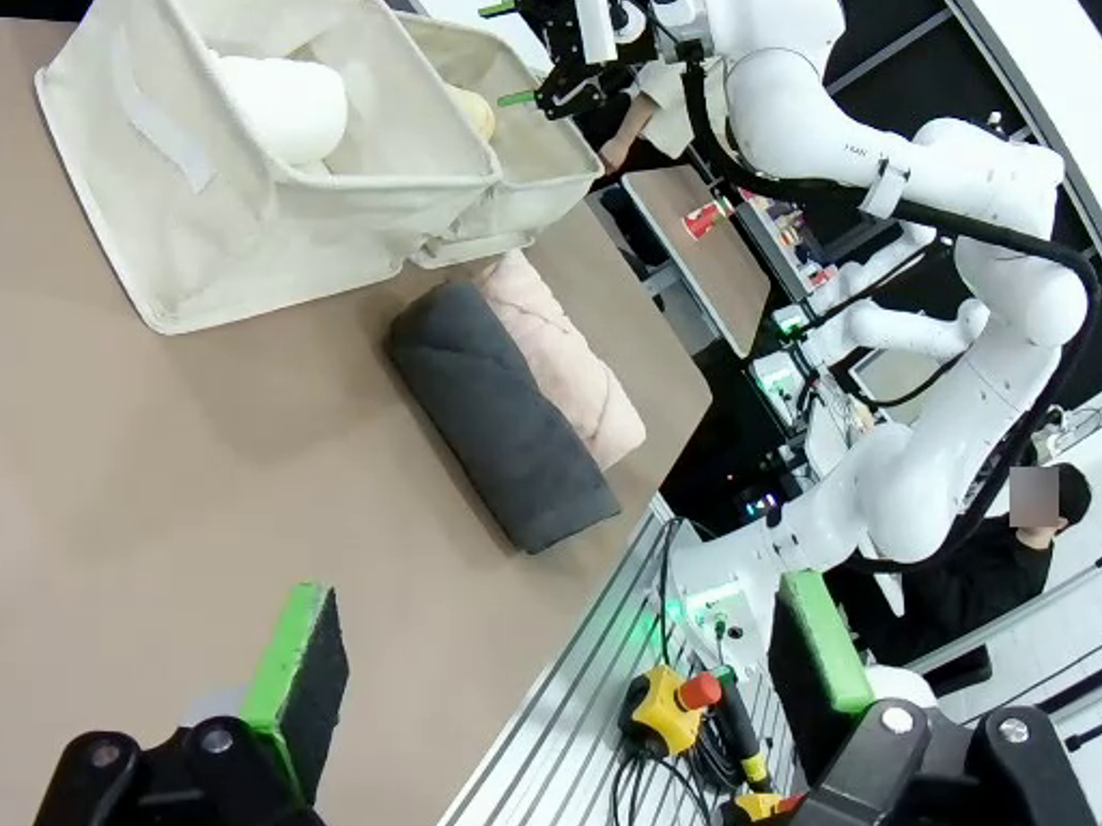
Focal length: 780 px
From where the picture was taken, the dark grey towel seen at (532, 467) is about 0.552 m away.
From where the picture was taken, the pale pink towel seen at (575, 379) is about 0.692 m away.
End to end, the dark grey towel seen at (532, 467) spans about 0.204 m.
